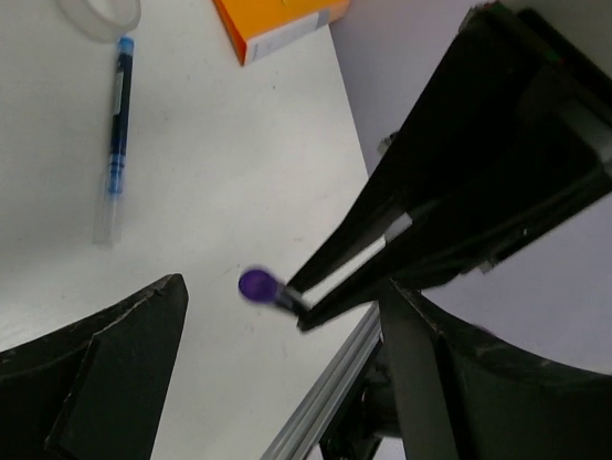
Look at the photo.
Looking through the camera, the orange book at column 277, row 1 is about 460 mm away.
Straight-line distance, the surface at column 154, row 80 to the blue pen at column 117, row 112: 51 mm.
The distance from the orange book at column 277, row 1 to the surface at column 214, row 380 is 383 mm.
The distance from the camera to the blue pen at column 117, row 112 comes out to 281 mm.
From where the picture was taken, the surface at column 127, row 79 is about 291 mm away.
